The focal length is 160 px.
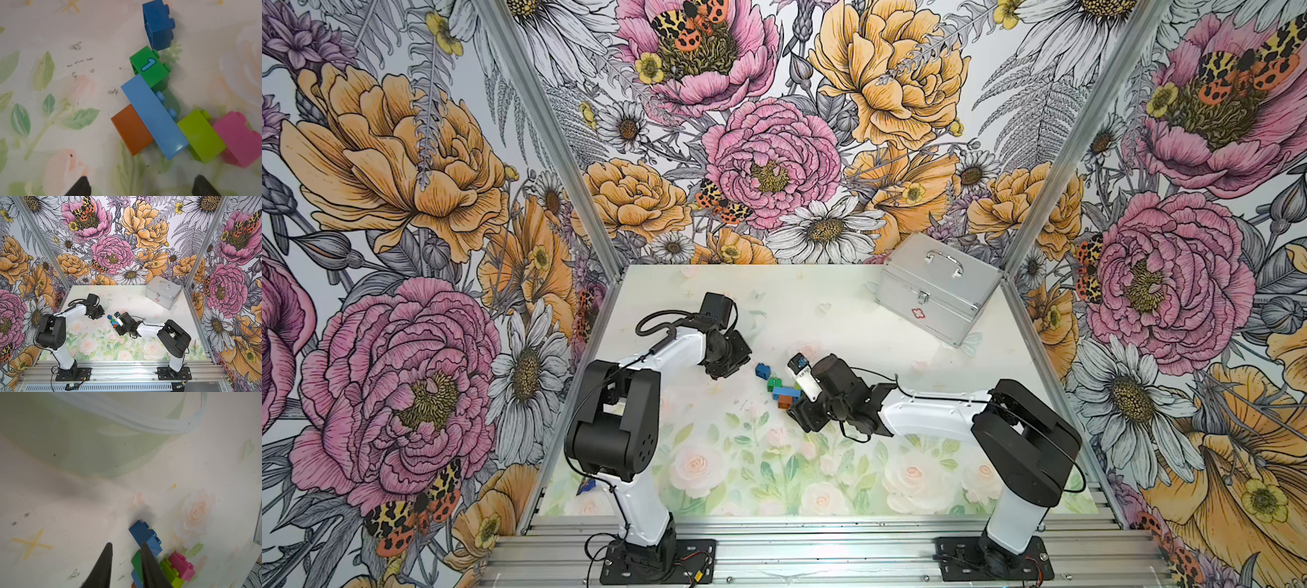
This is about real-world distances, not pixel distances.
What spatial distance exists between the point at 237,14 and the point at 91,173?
20.9cm

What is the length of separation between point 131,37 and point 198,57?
0.246 ft

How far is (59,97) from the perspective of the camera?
171mm

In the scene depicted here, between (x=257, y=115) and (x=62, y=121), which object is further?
(x=62, y=121)

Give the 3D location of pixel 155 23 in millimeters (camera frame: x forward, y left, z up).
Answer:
(138, -23, 63)

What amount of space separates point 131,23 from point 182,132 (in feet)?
0.422

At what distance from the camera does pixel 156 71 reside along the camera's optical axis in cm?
12.7

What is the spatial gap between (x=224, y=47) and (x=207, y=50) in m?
0.016

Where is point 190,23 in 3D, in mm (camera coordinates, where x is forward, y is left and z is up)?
(165, -66, 77)

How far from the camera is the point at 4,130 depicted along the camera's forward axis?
17.3cm

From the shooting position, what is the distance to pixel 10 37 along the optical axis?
20.3cm

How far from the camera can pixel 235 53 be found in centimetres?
14.8

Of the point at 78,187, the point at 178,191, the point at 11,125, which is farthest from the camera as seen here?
the point at 11,125

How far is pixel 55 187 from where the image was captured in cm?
14.9

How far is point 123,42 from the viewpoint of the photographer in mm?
173

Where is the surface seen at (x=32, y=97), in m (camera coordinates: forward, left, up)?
(0.177, 0.105, 0.001)

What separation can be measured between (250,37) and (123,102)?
0.469ft

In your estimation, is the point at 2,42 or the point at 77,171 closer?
the point at 77,171

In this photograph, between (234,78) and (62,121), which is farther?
(62,121)

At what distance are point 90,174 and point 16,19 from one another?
20.4cm

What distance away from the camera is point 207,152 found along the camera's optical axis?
105mm

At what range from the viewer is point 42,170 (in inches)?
6.11

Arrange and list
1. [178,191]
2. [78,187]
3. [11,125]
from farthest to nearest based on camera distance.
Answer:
[11,125] > [178,191] > [78,187]
